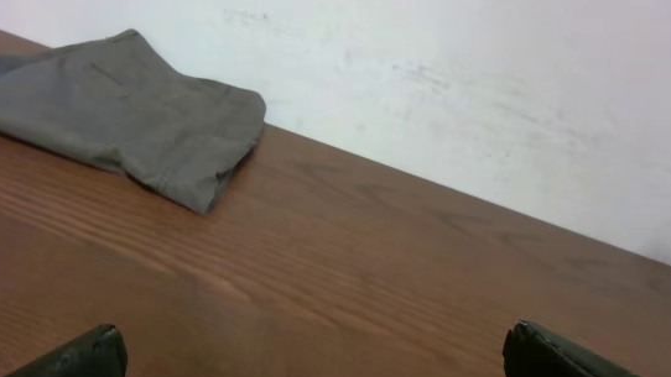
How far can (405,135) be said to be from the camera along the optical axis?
0.60 metres

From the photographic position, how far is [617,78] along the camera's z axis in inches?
21.22

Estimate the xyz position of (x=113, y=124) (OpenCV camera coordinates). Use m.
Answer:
(-0.233, -0.068, 0.411)

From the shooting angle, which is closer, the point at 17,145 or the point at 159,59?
the point at 17,145

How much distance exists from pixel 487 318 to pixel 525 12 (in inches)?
14.73

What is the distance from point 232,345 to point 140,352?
0.06 metres

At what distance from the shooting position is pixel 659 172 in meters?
0.59

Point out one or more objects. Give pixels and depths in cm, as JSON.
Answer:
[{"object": "white wall", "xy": [474, 78], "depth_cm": 55.4}]

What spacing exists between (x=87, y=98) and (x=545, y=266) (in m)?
0.59

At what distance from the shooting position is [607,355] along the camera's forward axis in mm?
410

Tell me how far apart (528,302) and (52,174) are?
0.50 m

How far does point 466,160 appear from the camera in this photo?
0.61 m

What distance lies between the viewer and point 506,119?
57.5 centimetres

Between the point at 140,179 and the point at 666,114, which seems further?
the point at 666,114

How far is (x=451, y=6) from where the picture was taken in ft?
1.69

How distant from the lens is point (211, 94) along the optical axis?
0.54 m

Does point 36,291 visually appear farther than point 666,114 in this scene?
No

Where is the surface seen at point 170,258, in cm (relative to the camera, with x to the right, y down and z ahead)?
(-13.5, 5.8, 32.0)
